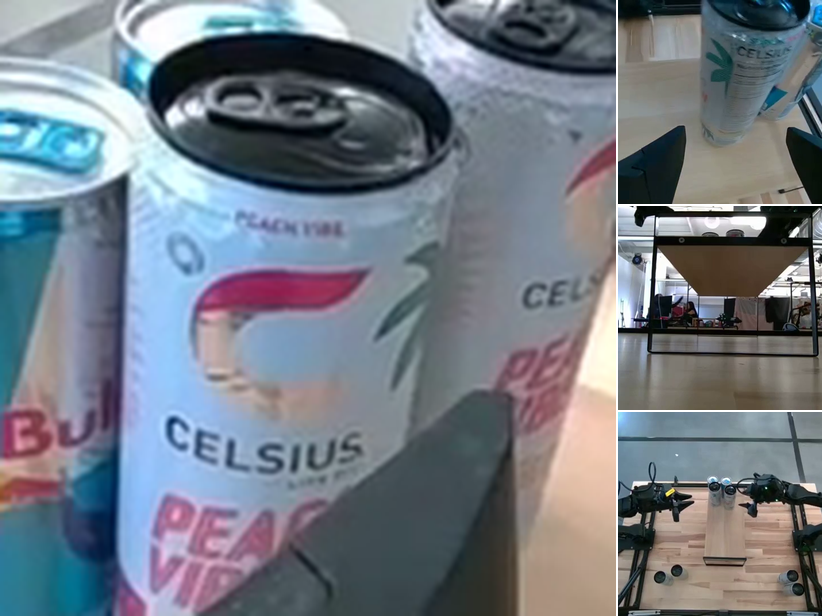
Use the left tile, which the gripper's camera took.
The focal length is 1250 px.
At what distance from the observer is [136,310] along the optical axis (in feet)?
0.76

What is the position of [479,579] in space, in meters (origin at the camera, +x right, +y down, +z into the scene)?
(0.011, 0.017, 0.081)

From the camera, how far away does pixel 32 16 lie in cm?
289.6

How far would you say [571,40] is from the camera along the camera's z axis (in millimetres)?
241

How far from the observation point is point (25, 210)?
23.2cm

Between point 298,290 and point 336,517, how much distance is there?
0.13 metres

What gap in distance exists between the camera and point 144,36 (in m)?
0.29

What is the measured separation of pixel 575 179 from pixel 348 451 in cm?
7.0

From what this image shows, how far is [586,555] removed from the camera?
34.6 centimetres

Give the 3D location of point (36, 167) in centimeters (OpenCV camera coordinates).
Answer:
(-4.7, -2.6, 23.9)

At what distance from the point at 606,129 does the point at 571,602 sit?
0.483 feet

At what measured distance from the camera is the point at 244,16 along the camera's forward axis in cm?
29.4

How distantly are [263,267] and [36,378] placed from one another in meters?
0.06

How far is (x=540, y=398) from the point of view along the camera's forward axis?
0.28 m

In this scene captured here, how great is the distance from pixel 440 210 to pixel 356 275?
2.0cm

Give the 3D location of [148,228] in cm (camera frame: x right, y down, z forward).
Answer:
(-2.5, -1.4, 22.0)

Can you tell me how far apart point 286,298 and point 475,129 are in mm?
57

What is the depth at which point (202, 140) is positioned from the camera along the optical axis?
21.2 cm
